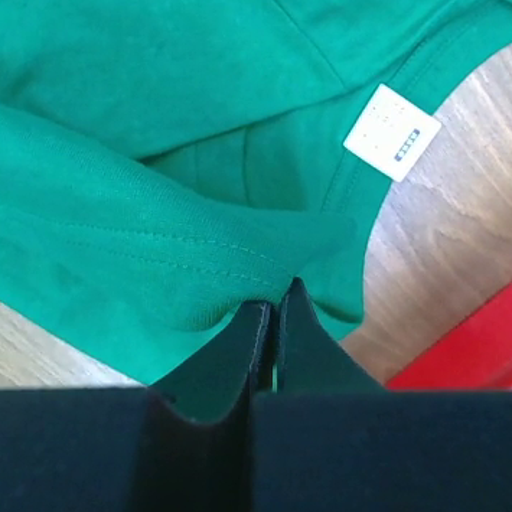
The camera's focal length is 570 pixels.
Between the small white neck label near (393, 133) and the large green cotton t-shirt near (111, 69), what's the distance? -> Roughly 0.117 metres.
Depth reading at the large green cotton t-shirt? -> About 0.221 metres.
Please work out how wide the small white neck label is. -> 0.031 metres
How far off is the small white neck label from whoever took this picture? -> Roughly 0.240 metres.
